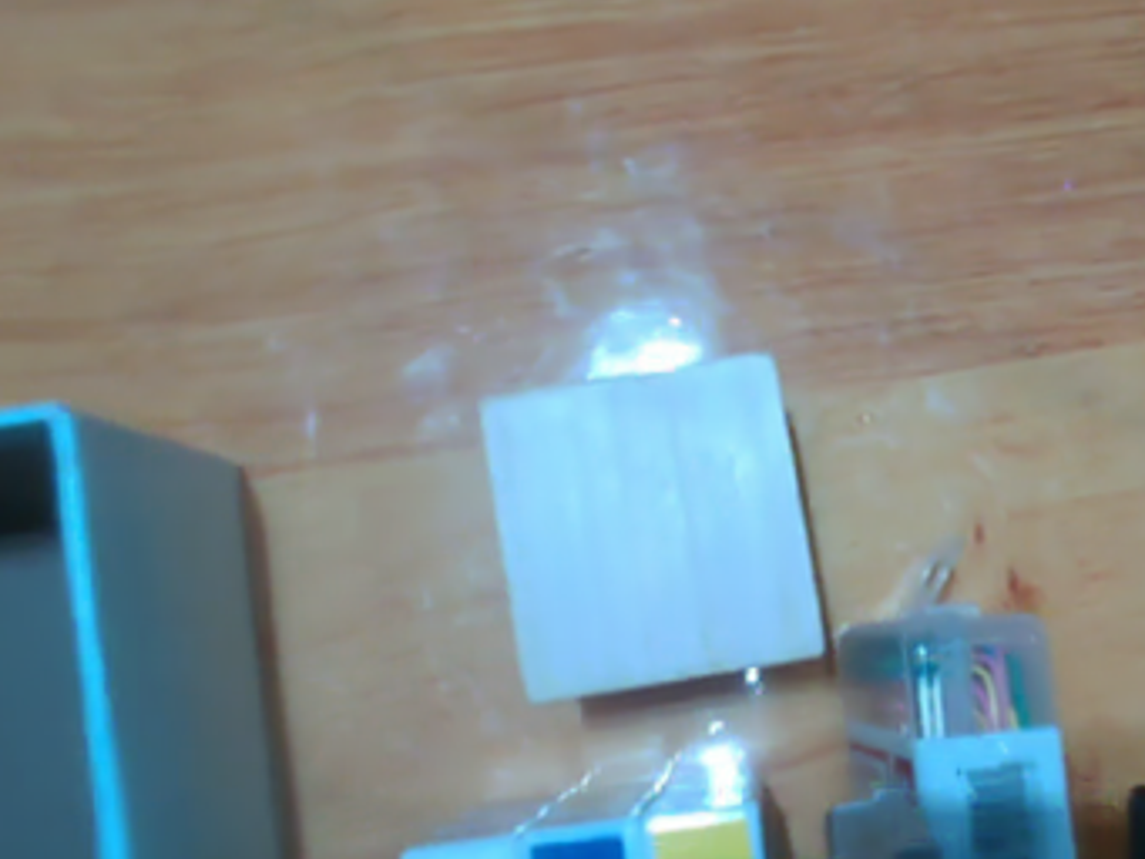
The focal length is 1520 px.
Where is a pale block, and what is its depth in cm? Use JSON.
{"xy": [643, 464], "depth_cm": 24.1}
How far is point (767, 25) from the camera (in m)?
0.298
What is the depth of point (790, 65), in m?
0.297
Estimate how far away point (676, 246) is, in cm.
29.5
